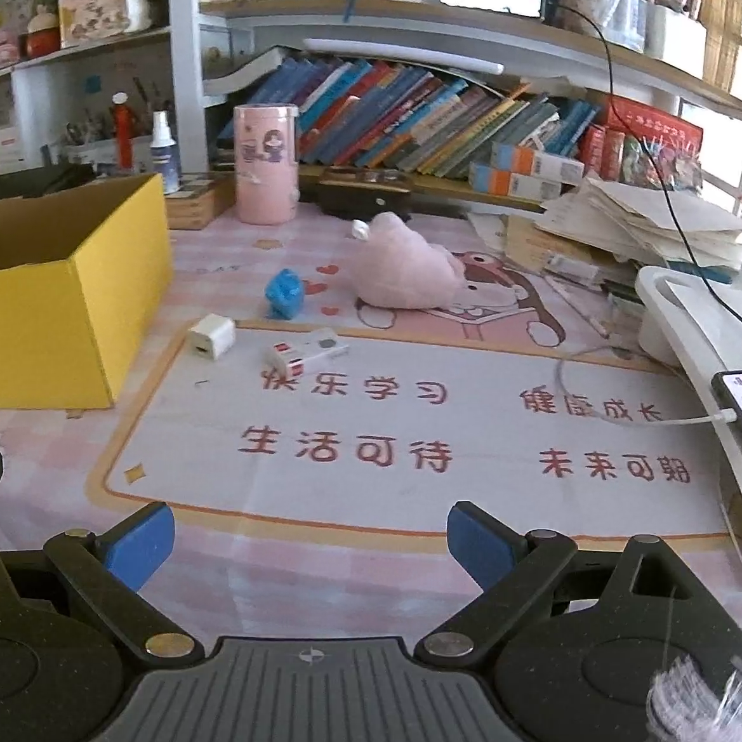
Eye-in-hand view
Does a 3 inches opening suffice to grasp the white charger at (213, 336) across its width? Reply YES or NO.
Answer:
YES.
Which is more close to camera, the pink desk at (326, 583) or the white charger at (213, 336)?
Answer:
Going with the pink desk.
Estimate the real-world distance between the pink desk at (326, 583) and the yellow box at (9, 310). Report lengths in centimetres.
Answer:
Straight line: 25.5 centimetres.
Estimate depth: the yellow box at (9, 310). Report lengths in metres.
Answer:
Its depth is about 0.262 metres.
